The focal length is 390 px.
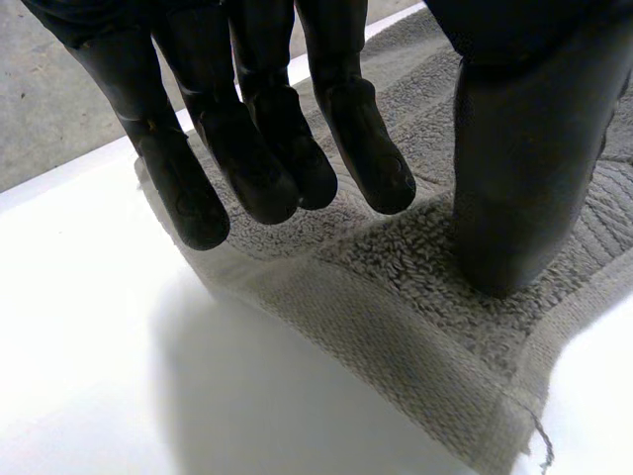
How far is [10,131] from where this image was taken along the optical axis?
1.687 feet

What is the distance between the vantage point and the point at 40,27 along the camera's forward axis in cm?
50.0

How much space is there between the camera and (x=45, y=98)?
1.719 feet

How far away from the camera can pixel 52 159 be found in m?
0.550

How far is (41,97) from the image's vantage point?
1.710ft

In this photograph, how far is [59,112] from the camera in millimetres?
537

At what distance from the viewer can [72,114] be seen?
21.50 inches

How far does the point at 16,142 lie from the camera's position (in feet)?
1.709

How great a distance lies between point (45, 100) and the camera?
524 mm
